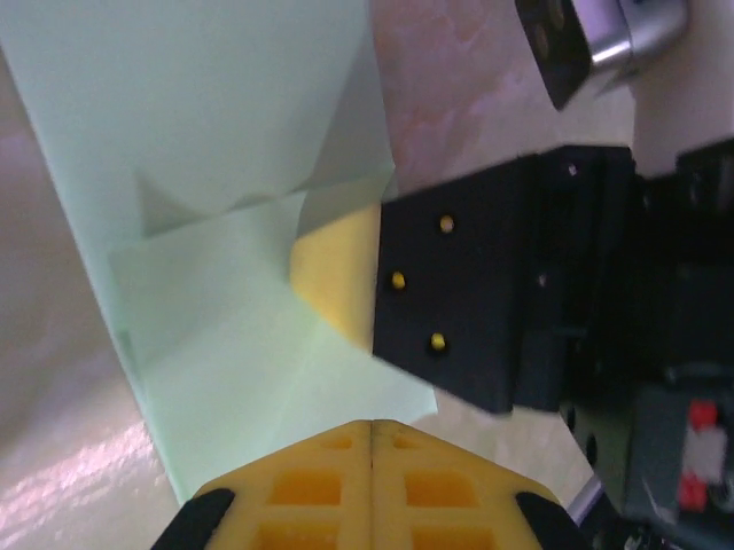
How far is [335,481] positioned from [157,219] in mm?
77

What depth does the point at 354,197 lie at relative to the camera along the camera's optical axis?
0.147 meters

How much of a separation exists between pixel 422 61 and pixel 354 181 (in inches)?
2.09

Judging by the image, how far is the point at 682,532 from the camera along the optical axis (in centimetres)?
7.7

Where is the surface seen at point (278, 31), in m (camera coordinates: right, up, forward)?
(-0.025, 0.068, 0.124)

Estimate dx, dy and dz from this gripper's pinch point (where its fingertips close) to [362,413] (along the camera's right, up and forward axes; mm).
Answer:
(-3, -20, 66)

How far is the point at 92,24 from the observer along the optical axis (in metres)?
0.097

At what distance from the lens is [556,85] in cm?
13.1

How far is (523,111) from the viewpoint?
0.201 m

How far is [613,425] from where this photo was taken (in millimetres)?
83

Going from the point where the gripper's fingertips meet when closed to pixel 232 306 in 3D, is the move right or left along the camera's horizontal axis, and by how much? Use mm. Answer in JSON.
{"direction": "left", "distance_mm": 39}

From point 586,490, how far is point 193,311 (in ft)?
0.962

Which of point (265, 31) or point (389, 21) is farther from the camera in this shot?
point (389, 21)

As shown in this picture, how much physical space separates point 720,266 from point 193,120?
115 millimetres

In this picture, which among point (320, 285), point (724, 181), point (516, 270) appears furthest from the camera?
point (320, 285)

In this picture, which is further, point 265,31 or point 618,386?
point 265,31

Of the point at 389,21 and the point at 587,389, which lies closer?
the point at 587,389

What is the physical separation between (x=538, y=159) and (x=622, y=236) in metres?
0.025

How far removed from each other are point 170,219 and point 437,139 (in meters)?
0.101

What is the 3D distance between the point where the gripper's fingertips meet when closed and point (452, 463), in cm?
2.7

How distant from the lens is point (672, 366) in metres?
0.072

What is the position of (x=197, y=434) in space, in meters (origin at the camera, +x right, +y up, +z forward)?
(-0.047, -0.044, 0.123)

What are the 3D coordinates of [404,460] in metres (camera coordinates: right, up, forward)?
(0.006, -0.030, 0.073)

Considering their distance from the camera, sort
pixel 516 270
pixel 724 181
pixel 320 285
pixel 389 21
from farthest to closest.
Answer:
pixel 389 21 > pixel 320 285 > pixel 516 270 > pixel 724 181

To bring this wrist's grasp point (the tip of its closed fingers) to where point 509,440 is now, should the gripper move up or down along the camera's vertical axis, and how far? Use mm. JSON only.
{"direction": "down", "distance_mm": 54}

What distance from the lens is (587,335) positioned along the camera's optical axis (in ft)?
0.332

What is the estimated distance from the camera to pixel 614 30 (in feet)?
0.334
